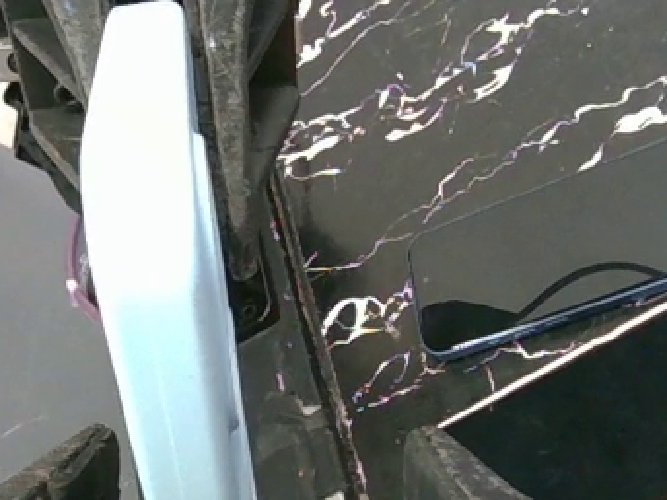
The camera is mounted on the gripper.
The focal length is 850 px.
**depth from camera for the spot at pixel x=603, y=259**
37.4cm from the camera.

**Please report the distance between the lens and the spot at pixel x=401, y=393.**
The camera is 40.0cm from the spot at pixel x=401, y=393.

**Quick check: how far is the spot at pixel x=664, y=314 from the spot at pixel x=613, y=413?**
Around 4.6cm, point to point.

